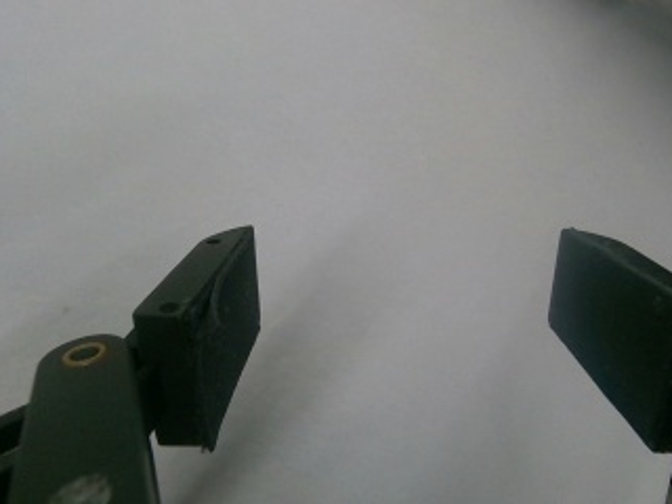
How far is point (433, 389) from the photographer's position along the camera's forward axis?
14.9cm

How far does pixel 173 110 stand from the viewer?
173 millimetres

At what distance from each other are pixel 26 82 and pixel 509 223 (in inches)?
7.46

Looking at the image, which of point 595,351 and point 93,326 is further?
point 93,326

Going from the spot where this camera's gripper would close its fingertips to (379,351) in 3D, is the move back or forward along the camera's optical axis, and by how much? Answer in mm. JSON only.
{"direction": "forward", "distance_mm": 39}

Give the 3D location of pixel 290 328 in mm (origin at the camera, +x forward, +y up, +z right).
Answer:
(147, -24, -14)

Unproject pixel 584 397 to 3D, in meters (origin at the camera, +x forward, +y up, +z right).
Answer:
(0.162, -0.054, 0.091)

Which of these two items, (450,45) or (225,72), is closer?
(225,72)

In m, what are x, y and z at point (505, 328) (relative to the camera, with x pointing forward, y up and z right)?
(0.167, -0.029, 0.063)

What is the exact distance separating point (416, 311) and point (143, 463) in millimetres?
122

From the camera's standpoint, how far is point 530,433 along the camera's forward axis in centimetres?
15.0

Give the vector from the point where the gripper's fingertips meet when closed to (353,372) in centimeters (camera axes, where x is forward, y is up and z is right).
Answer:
(3.4, -3.6, -1.0)

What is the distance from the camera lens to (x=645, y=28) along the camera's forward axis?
0.31m

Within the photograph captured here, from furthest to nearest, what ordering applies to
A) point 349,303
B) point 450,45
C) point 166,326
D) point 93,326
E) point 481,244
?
point 450,45 > point 481,244 > point 349,303 > point 93,326 > point 166,326

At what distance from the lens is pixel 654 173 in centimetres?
23.4

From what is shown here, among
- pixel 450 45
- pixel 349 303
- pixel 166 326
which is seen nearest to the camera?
pixel 166 326

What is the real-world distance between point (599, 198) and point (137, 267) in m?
0.20

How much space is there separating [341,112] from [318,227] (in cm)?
5.9

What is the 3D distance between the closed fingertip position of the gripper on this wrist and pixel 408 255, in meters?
0.06

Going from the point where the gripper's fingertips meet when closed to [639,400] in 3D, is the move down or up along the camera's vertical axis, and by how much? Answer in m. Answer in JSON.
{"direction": "down", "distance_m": 0.024}

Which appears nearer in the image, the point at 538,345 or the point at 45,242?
the point at 45,242

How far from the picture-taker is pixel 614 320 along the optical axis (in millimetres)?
82

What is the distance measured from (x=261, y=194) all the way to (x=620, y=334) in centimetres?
12.2

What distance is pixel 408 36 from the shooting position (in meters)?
0.23

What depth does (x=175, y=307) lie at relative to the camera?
7.1cm

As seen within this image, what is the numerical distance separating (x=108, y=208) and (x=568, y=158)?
0.20 metres

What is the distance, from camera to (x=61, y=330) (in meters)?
0.13
